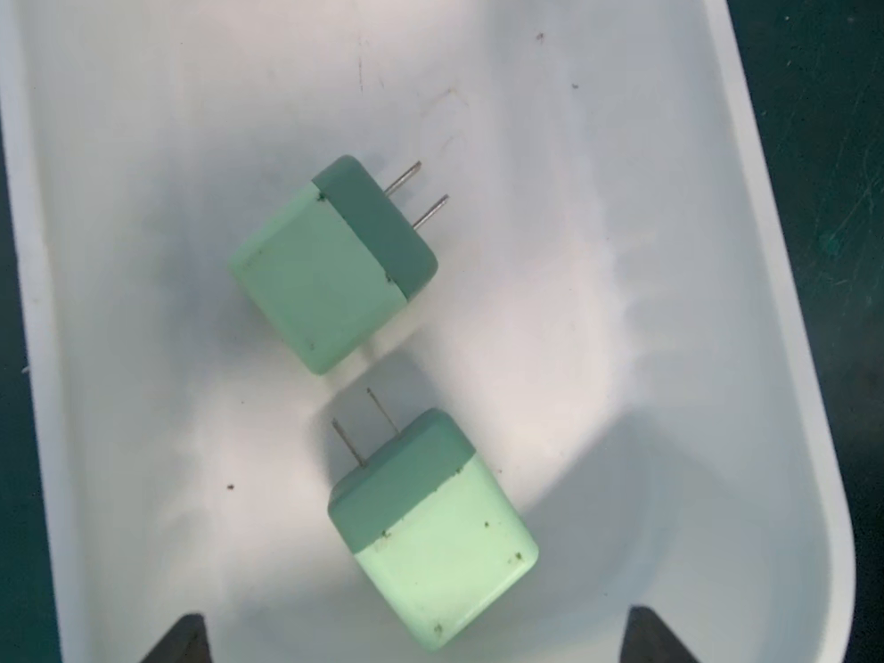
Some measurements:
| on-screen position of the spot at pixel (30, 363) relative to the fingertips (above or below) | above |
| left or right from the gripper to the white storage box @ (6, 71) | left |
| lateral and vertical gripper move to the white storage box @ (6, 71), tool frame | 3.3 inches left, 2.6 inches up |
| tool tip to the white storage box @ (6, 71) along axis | 2.4 inches |
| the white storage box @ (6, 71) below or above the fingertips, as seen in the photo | above |
